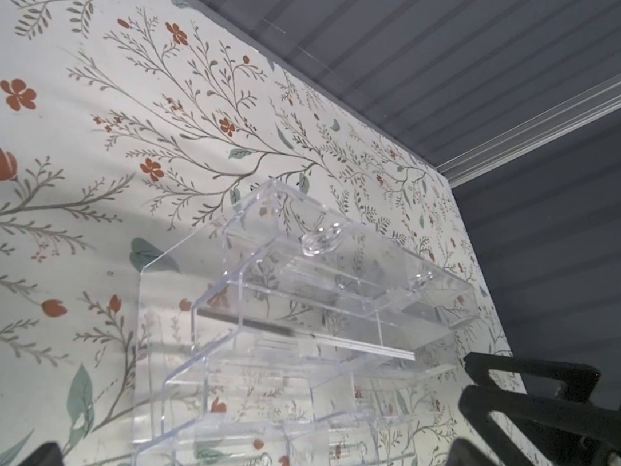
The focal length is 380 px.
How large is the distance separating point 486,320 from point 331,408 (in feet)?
1.441

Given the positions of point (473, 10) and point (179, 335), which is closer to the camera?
point (179, 335)

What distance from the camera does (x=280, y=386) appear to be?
24.2 cm

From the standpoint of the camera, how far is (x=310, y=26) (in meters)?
0.433

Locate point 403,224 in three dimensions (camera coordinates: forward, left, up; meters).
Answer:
(0.511, -0.112, 0.010)

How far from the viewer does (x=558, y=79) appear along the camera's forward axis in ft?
2.141

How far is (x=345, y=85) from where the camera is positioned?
536mm

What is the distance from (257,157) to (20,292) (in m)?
0.202

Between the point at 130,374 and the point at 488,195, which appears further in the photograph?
the point at 488,195

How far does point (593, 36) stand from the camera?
0.578m

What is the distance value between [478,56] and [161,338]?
1.773 ft

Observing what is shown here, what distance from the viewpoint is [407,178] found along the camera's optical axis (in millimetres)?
592

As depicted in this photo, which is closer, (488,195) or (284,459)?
(284,459)

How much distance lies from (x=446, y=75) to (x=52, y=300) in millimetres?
563

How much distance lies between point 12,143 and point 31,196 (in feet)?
0.083

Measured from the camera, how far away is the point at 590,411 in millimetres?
192

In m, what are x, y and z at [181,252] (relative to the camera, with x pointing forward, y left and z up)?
(0.217, 0.076, -0.011)

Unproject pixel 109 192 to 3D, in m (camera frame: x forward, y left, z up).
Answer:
(0.192, 0.107, 0.020)

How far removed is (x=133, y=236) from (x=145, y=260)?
0.046 ft

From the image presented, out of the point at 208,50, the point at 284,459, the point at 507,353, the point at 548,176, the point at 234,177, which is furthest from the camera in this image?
the point at 548,176

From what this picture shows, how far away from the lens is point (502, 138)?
0.771 meters

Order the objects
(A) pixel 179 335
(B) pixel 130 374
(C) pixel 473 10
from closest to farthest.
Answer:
(B) pixel 130 374 < (A) pixel 179 335 < (C) pixel 473 10

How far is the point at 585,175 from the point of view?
713 mm
